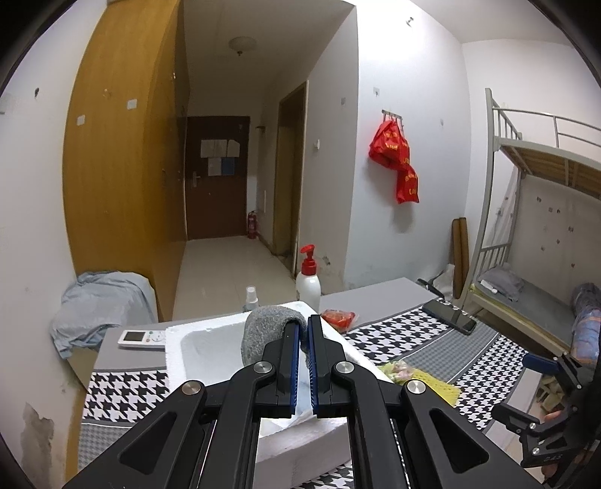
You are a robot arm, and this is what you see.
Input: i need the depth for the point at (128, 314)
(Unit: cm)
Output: 85.5 cm
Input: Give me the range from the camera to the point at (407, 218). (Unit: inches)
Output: 66.7 in
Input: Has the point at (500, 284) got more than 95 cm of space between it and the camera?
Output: yes
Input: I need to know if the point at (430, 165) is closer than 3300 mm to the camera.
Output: yes
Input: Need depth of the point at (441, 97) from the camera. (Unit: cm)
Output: 143.0 cm
